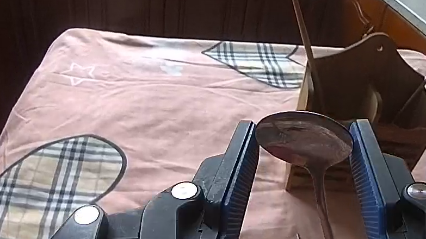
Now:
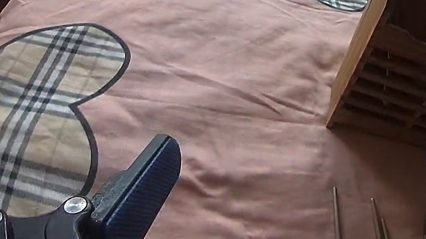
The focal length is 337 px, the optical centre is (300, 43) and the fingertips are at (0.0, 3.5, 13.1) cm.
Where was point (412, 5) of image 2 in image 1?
[337, 85]
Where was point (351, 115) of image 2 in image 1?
[303, 179]
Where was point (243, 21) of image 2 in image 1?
[208, 115]
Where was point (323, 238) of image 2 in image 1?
out of view
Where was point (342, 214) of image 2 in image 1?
out of view
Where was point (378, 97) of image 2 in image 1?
[321, 162]
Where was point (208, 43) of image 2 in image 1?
[184, 138]
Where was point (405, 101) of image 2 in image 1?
[341, 163]
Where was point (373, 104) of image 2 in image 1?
[318, 169]
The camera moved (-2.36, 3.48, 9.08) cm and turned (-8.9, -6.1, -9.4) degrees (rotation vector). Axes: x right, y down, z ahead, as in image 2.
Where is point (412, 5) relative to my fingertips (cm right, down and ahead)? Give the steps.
In image 1: (337, 85)
Lens distortion: too large to triangulate
Estimated depth: about 27.4 cm
Right of the camera: about 9.5 cm
Down from the camera: about -3.3 cm
From the fingertips = (right, down, depth) - fingertips = (9.5, -3.3, 27.4) - (0.0, 3.5, 13.1) = (9.5, -6.8, 14.3) cm
Would closing now pinch that exact spot? no
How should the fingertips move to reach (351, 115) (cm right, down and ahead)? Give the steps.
In image 1: (303, 179)
Lens distortion: too large to triangulate
Estimated depth: about 28.4 cm
Right of the camera: about 4.4 cm
Down from the camera: about 6.3 cm
From the fingertips = (right, down, depth) - fingertips = (4.4, 6.3, 28.4) - (0.0, 3.5, 13.1) = (4.4, 2.8, 15.3) cm
Would closing now pinch that exact spot? no
